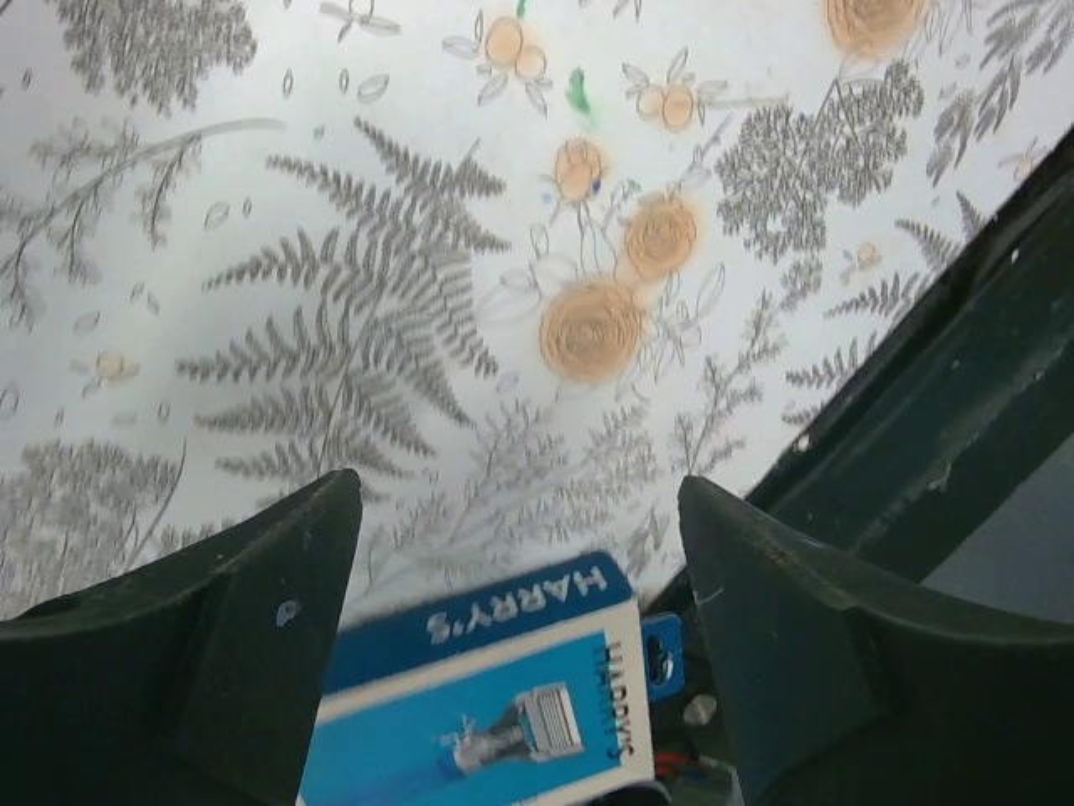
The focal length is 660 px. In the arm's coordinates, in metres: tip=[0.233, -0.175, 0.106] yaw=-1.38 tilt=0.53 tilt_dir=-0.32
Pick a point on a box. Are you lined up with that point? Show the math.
Box: at (497, 696)
Where the gripper would land: (447, 355)
Offset right in the image ≈ 0.009 m
Offset up in the image ≈ -0.135 m
Image right, in the arm's axes = (cos(yaw), sin(yaw)) = (cos(-1.38), sin(-1.38)) = (0.190, -0.982)
Image up, in the arm's axes = (-sin(yaw), cos(yaw)) = (0.982, 0.190)
Move = offset right × image right + offset up × image up = 0.009 × (0.190, -0.982) + (-0.135) × (0.982, 0.190) = (-0.131, -0.034) m
New position = tip + move = (0.233, -0.175) + (-0.131, -0.034) = (0.102, -0.209) m
Distance to move = √((-0.131)² + (-0.034)²) = 0.135 m
Lined up (within 0.02 m)? 0.135 ≥ 0.02, so no
